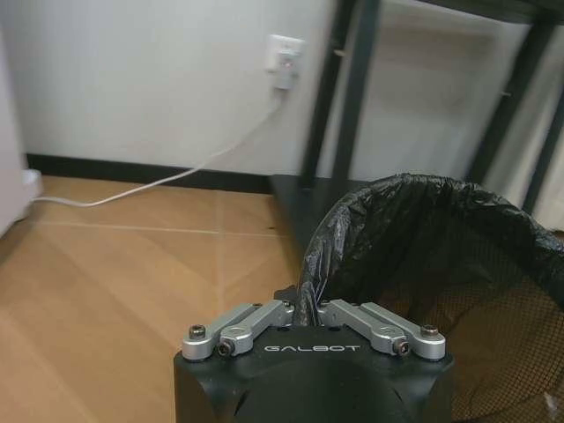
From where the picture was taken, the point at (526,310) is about 23.7 cm away.
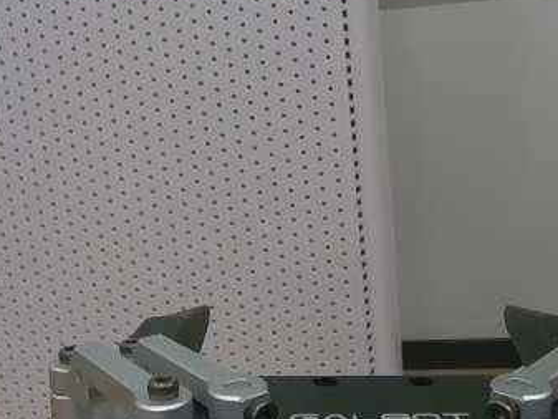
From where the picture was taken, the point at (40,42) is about 70.5 cm away.
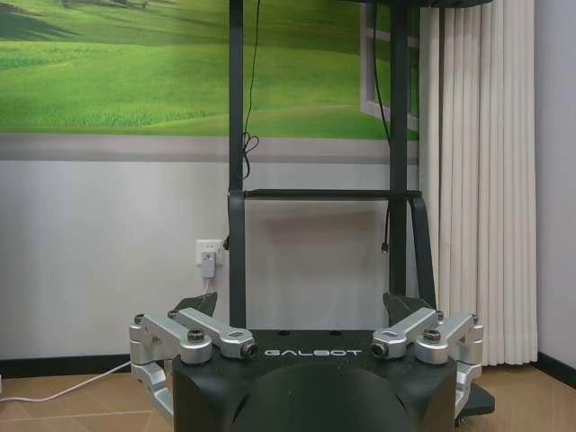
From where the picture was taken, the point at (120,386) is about 105.1 cm away.
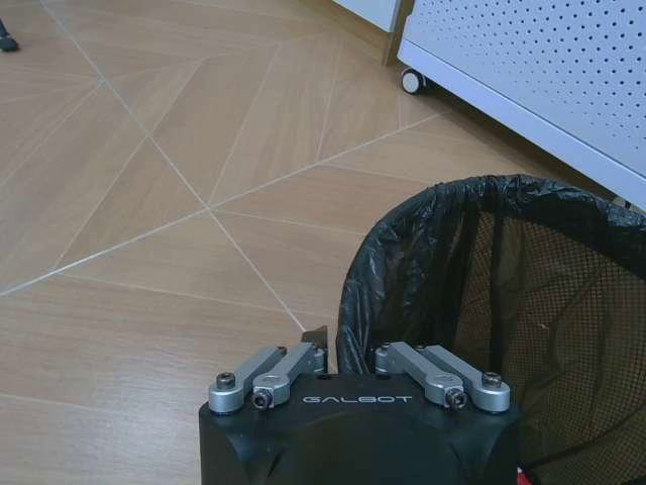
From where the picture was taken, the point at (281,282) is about 49.2 cm away.
